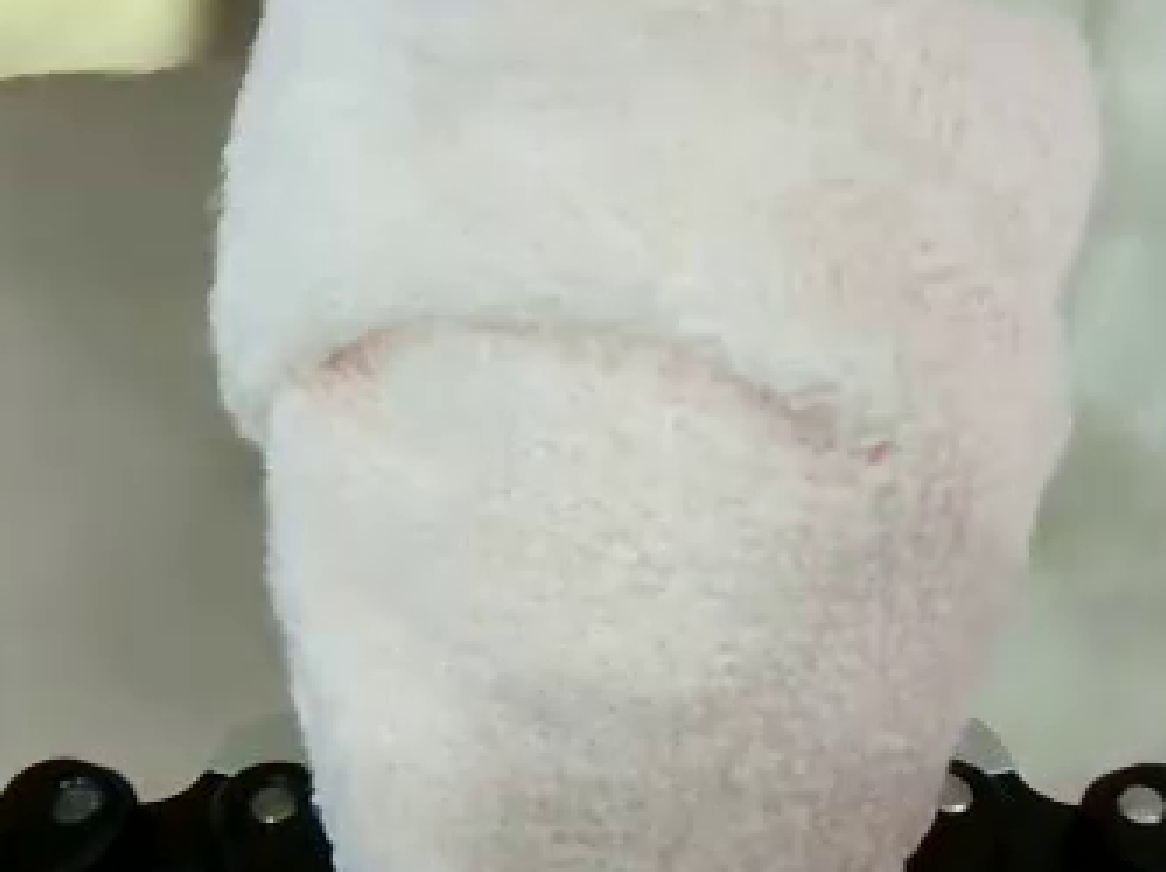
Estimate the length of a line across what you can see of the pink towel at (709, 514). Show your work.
Real size ≈ 5.7 cm
Opposite edges: (263, 462), (1028, 552)
Apparent size = √((1028 - 263)² + (552 - 462)²) = 770 px
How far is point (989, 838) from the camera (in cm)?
9.7
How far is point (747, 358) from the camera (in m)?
0.080
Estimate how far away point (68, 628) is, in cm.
33.9
